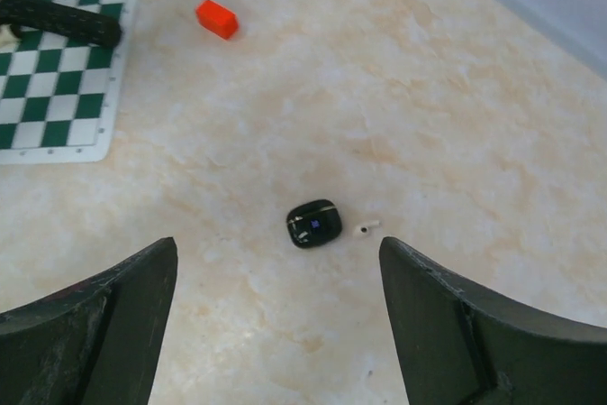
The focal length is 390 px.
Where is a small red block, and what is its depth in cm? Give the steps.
Pixel: (218, 21)
Edge pixels: (197, 8), (237, 30)
Size in pixels = √((237 - 197)² + (30 - 8)²) = 46 px
True size ≈ 5.7 cm
Depth = focal length × true size / size in pixels = 390 × 5.7 / 46 = 48.3 cm
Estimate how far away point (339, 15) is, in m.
0.49
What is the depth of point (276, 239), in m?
0.41
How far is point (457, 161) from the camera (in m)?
0.41
